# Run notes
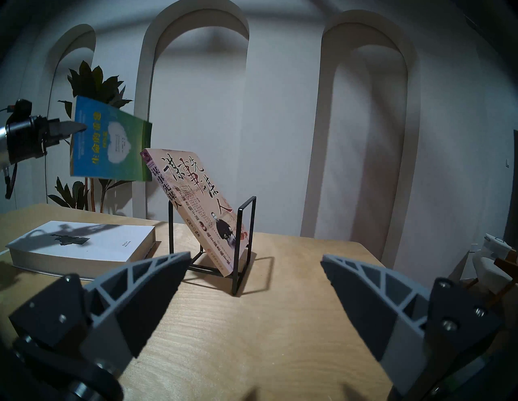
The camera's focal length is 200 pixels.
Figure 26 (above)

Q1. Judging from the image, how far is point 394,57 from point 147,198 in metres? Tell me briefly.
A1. I'd say 2.39 m.

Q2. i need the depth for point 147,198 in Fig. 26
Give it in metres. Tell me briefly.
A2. Its depth is about 1.63 m.

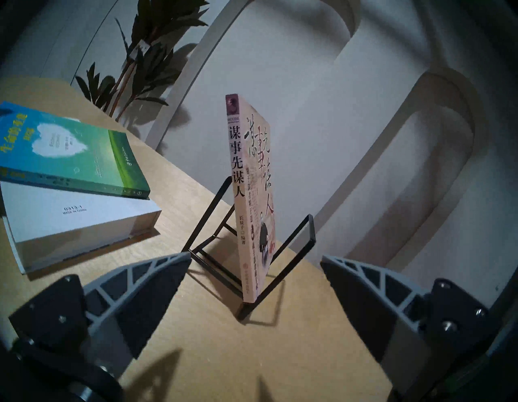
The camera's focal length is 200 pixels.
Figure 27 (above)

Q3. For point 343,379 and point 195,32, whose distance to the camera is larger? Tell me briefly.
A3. Point 195,32 is more distant.

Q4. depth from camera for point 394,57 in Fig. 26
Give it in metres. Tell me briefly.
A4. 1.33 m, roughly.

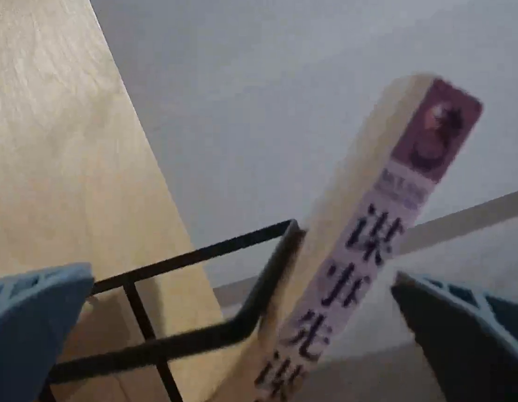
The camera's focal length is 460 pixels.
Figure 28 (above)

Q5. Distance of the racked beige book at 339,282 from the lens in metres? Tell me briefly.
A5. It's about 0.10 m away.

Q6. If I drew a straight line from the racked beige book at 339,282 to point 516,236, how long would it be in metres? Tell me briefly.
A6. roughly 1.51 m

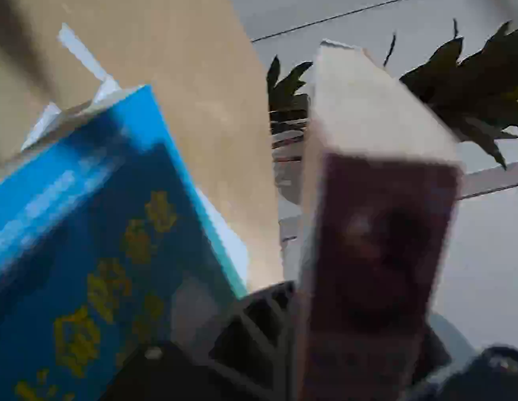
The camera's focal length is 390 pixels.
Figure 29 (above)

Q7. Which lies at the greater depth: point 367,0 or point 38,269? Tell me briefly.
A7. Point 367,0, I'd say.

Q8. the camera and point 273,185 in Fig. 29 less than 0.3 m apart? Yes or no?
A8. No.

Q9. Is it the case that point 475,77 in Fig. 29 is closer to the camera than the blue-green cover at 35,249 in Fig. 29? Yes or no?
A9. No.

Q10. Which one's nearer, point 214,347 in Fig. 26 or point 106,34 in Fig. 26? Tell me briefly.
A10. Point 214,347 in Fig. 26 is nearer the lens.

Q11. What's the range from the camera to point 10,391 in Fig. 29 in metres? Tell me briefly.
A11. Around 0.09 m.

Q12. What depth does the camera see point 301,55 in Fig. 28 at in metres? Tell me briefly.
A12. 1.31 m, roughly.

